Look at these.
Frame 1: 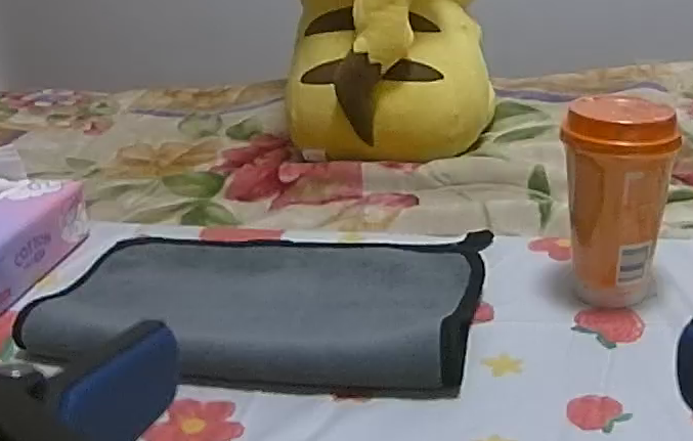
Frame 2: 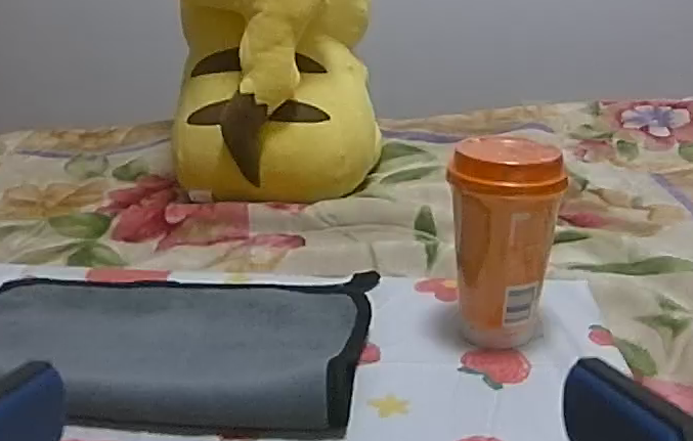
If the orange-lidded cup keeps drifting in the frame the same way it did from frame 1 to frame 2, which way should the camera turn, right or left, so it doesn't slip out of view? Left.
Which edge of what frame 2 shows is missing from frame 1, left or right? Right.
